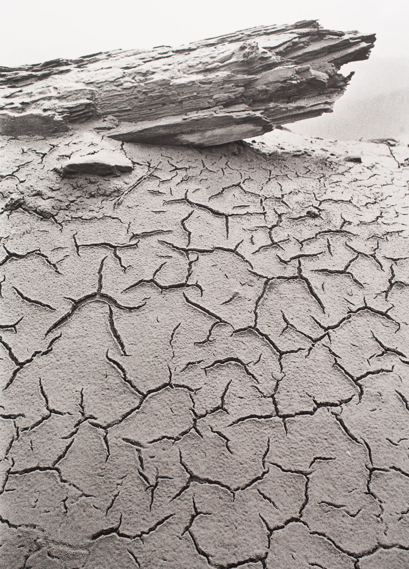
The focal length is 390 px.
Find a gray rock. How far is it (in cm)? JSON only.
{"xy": [98, 163], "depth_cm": 113.7}
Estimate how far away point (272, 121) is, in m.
1.276
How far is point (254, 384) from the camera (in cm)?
83.0
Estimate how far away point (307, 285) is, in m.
0.983
